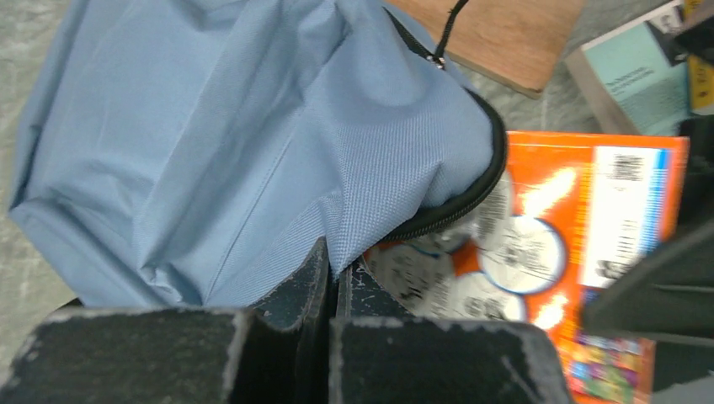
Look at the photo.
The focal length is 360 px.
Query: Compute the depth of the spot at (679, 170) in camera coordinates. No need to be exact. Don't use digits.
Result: sixteen centimetres
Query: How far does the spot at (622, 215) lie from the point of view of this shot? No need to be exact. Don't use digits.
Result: seventeen centimetres
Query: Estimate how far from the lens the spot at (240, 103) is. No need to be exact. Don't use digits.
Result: twenty-three centimetres
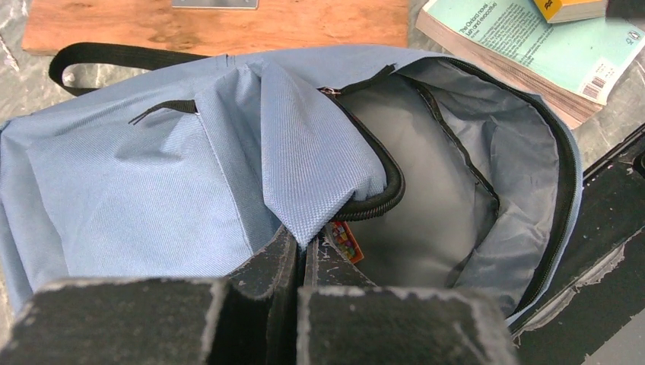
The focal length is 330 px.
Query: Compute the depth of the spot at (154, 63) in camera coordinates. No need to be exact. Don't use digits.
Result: thirty-seven centimetres
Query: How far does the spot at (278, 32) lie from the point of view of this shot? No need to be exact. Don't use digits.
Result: thirty-six centimetres
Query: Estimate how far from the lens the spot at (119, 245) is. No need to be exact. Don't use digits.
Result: twenty-two centimetres
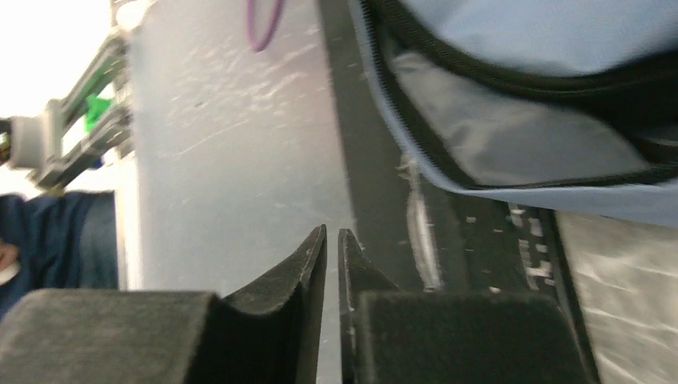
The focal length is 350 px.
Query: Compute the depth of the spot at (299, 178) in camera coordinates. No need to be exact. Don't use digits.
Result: twenty-nine centimetres
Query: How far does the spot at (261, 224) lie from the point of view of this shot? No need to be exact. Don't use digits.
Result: thirty-two centimetres
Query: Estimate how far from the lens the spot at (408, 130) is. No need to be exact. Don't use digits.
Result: twenty-one centimetres
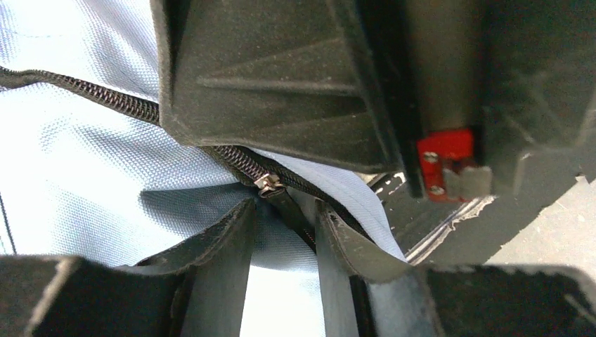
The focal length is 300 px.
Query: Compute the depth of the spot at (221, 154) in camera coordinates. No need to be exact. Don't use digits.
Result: twelve centimetres
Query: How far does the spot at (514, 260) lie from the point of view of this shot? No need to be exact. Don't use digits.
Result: twenty-six centimetres
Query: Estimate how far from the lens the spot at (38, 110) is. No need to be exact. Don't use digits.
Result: ten centimetres
